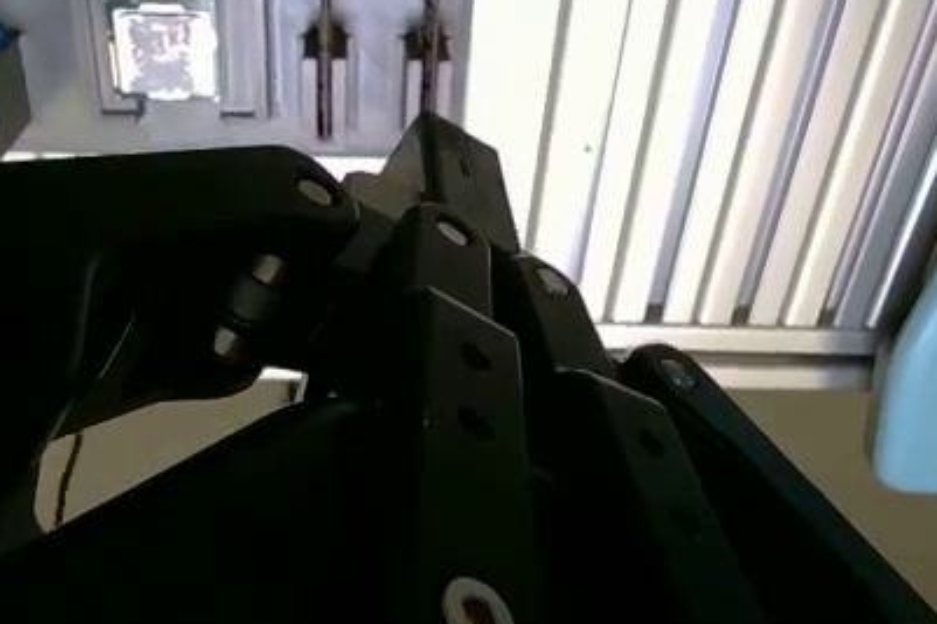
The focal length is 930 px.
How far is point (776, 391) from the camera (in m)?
0.440
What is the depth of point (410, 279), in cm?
10.5
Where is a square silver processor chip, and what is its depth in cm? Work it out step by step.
Position in the image: (164, 40)
Edges: (110, 49), (216, 49)
Apparent size = 216 - 110 = 106 px
Real size: about 3.6 cm
Distance = focal length * real size / apparent size = 930 * 3.6 / 106 = 31.6 cm
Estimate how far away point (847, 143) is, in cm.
36.6
